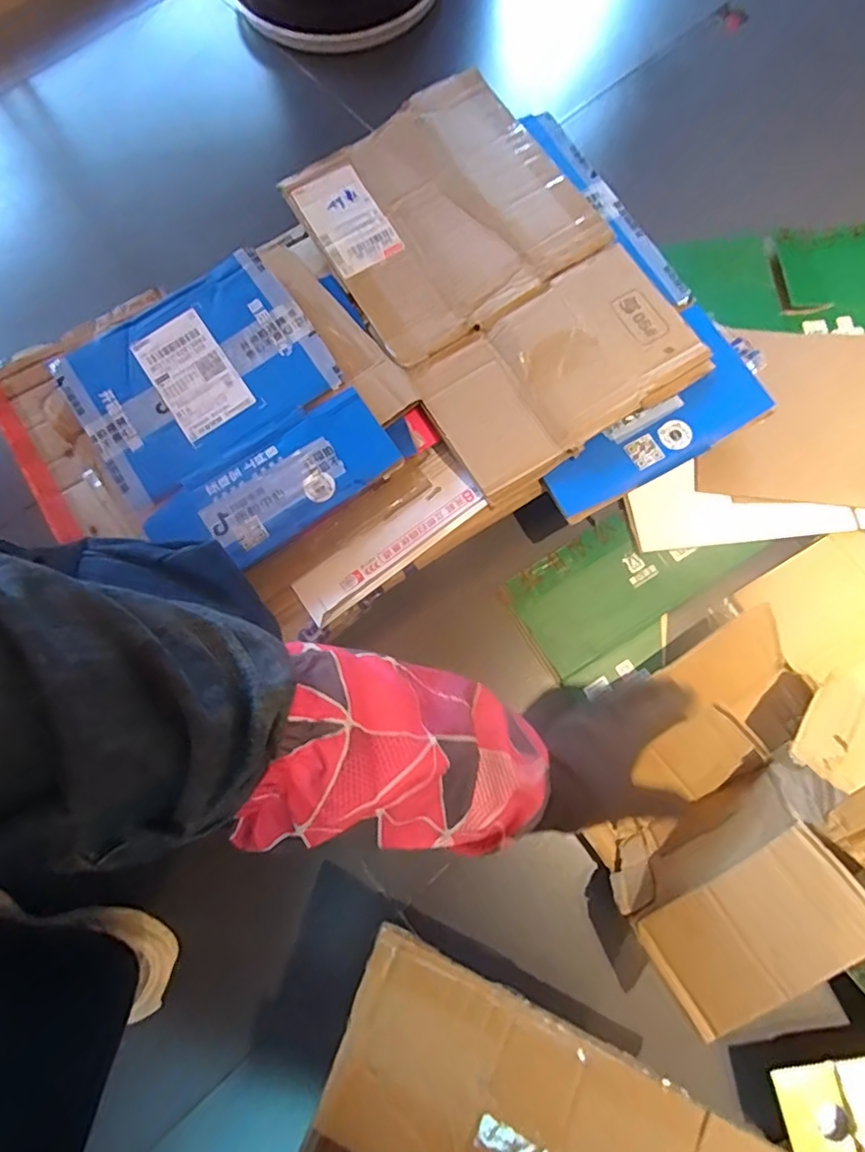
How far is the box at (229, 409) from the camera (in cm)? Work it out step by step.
Edge pixels: (152, 306), (303, 531)
Real size ≈ 26.4 cm
Size in the image = √((303 − 152)² + (531 − 306)²) = 271 px
Focal length ≈ 580 px
Distance from the camera = focal length × real size / size in the image = 580 × 26.4 / 271 = 56.5 cm
